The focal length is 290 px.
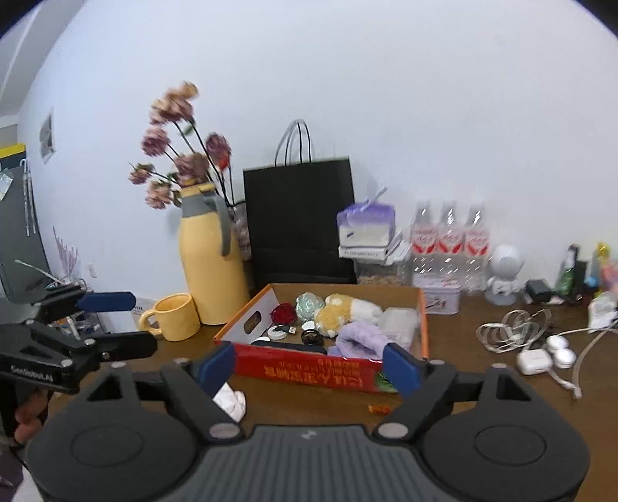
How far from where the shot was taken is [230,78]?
653 mm

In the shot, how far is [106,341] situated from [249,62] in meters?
0.787

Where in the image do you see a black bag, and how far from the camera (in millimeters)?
(299, 220), 640 millimeters

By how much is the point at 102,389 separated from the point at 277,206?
0.620 meters

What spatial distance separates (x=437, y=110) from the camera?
514 millimetres

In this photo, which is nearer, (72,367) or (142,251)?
(72,367)

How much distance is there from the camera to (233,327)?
19.66 inches

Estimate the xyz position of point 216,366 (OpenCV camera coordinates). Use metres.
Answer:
(-0.038, 0.036, 0.107)

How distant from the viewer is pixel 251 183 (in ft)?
2.160

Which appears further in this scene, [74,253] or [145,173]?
[74,253]

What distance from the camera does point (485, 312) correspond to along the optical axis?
542mm

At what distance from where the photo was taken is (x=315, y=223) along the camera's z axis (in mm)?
625

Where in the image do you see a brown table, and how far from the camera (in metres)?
(472, 351), 0.438 metres

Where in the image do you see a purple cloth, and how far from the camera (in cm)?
[361,340], 43.0 cm

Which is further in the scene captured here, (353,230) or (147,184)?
(147,184)

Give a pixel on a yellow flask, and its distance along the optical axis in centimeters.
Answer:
(211, 263), 58.2 centimeters

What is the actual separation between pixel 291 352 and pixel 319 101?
1.885 feet

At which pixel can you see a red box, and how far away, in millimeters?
(328, 373), 396 millimeters

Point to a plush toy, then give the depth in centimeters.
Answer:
[342, 313], 53.7 centimeters

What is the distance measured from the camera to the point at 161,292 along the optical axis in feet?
3.749

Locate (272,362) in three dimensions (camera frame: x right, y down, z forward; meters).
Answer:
(-0.058, 0.129, 0.423)

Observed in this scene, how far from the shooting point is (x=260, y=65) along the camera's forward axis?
61.0 centimetres

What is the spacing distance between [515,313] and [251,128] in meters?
0.803
